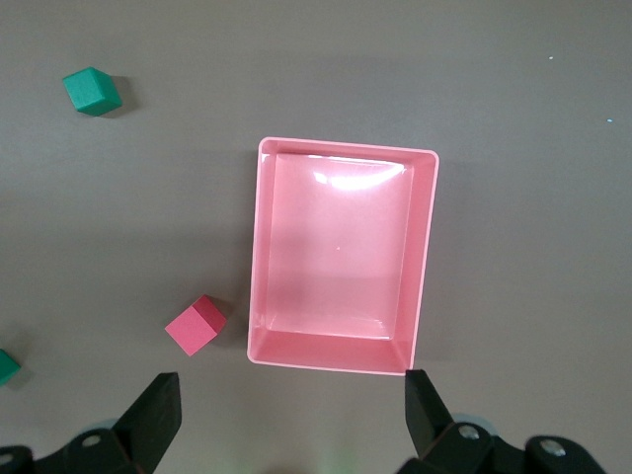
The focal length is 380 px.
What does the green cube near x=93, y=93 measure across?
approx. 6.4 centimeters
need distance the pink tray near x=343, y=212 to the green cube near x=93, y=93
approx. 40.8 centimeters
